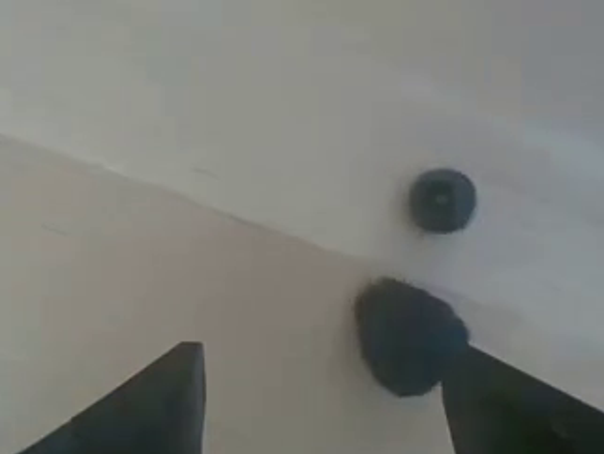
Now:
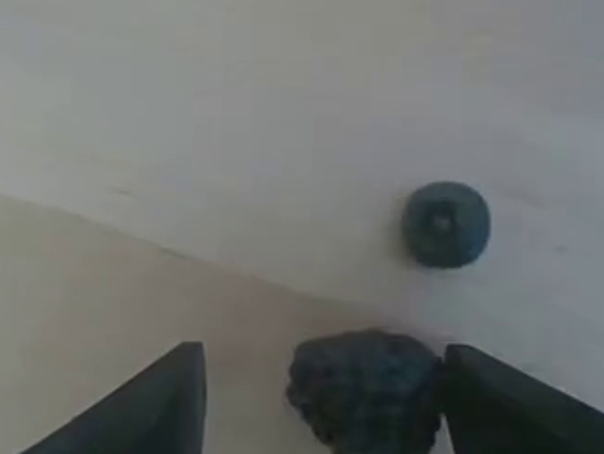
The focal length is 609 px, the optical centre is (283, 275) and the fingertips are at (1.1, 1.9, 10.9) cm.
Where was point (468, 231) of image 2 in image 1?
[460, 206]
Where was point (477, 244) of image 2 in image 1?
[467, 215]
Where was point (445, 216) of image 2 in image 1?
[444, 195]
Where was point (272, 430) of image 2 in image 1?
[310, 354]
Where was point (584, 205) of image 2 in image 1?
[545, 188]
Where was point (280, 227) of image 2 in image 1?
[317, 199]
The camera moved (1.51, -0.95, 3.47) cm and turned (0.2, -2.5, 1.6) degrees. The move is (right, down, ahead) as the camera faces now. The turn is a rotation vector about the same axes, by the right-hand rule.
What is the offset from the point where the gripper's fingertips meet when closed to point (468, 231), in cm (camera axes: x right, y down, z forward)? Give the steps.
Same point in image 1: (460, 206)
Lens distortion: small
Without the rotation = (460, 206) rotated by (-0.2, 2.5, -1.6) degrees = (487, 202)
Disparity in y = 202 − 231 = -29 px
Pixels from centre = 202 − 275 = -73 px
Depth = (focal length × move down − pixels from centre × move ahead) / disparity = (609 × (-0.95) − (-73) × 3.47) / (-29) = (-578.55 − (-253.31)) / (-29) = -325.24 / (-29) = 11.2 cm
Right of the camera = (x − centre x) × depth / focal length = (468 − 283) × 11.2 / 609 = 3.4 cm
Down from the camera = (y − centre y) × depth / focal length = (231 − 275) × 11.2 / 609 = -0.8 cm
From the fingertips = (right, down, depth) − fingertips = (3.4, -0.8, 11.2) − (1.1, 1.9, 10.9) = (2.3, -2.7, 0.3) cm
Between the fingers? no
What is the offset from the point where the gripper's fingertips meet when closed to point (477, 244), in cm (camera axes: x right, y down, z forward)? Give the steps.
Same point in image 1: (467, 215)
Lens distortion: small
Without the rotation = (467, 215) rotated by (-0.2, 2.5, -1.6) degrees = (495, 211)
Disparity in y = 211 − 244 = -33 px
Pixels from centre = 211 − 275 = -64 px
Depth = (focal length × move down − pixels from centre × move ahead) / disparity = (609 × (-0.95) − (-64) × 3.47) / (-33) = (-578.55 − (-222.08)) / (-33) = -356.47 / (-33) = 10.8 cm
Right of the camera = (x − centre x) × depth / focal length = (477 − 283) × 10.8 / 609 = 3.4 cm
Down from the camera = (y − centre y) × depth / focal length = (244 − 275) × 10.8 / 609 = -0.5 cm
From the fingertips = (right, down, depth) − fingertips = (3.4, -0.5, 10.8) − (1.1, 1.9, 10.9) = (2.3, -2.4, -0.1) cm
Between the fingers? no
